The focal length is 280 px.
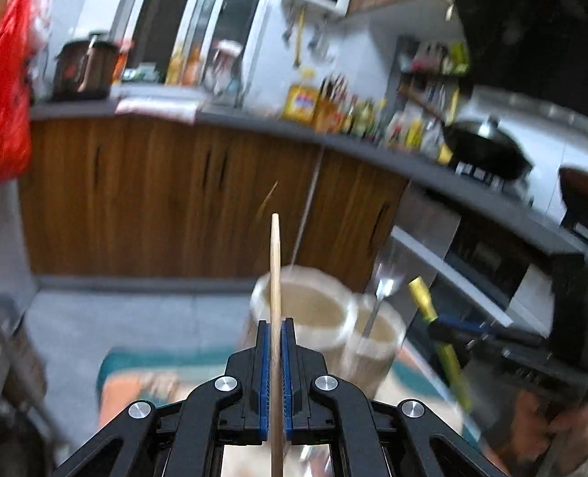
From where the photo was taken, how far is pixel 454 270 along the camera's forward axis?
521 mm

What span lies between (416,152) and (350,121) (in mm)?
346

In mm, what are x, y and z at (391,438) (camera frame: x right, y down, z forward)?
(30, 57, 62)

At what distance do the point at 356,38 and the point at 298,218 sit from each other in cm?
111.5

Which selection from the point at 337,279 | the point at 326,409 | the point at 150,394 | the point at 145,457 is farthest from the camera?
the point at 337,279

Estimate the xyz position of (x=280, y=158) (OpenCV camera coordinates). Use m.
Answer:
(-0.049, -0.305, 1.030)

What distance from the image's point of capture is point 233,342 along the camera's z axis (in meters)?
0.996

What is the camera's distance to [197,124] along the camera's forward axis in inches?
33.75

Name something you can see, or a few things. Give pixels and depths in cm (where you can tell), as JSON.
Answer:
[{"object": "red plastic bag", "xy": [2, 97]}, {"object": "black wok", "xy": [485, 147], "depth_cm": 64.1}, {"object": "larger holder", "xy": [304, 306]}, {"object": "wooden chopstick", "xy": [275, 279], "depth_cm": 13.7}]

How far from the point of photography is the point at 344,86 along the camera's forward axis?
50.65 inches

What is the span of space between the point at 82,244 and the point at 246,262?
699 millimetres

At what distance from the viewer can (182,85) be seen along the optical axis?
124.6cm

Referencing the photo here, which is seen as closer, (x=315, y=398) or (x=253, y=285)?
(x=315, y=398)

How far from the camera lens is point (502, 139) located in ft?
1.946

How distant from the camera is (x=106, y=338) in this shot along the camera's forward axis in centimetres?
79.7

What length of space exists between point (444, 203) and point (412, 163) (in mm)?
125

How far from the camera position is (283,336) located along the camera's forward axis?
10.8 centimetres

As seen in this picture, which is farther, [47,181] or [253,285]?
[253,285]
